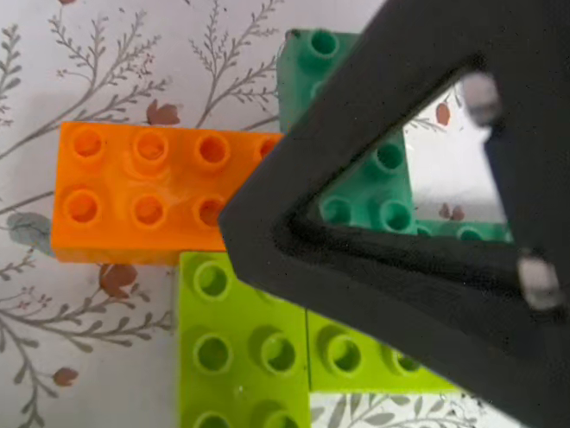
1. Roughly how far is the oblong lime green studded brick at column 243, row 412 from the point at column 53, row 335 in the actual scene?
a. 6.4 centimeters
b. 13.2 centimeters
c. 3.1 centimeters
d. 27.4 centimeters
a. 6.4 centimeters
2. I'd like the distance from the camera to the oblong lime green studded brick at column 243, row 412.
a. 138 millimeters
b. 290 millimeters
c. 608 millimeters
a. 138 millimeters
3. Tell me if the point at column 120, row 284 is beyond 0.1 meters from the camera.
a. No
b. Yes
b. Yes
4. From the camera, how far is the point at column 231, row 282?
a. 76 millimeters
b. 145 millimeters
b. 145 millimeters
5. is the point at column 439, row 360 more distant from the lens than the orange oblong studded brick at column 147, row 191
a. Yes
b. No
b. No
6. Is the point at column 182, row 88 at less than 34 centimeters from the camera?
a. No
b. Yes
b. Yes
